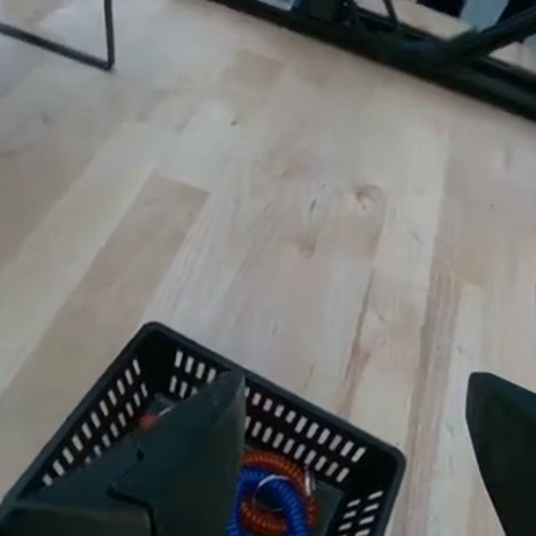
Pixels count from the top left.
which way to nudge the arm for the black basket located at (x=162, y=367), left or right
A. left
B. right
A. left
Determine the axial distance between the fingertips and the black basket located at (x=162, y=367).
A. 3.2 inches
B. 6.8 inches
B. 6.8 inches
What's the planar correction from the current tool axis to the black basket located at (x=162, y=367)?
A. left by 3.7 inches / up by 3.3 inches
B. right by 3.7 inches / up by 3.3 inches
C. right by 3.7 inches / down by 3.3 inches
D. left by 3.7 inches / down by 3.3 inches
D. left by 3.7 inches / down by 3.3 inches
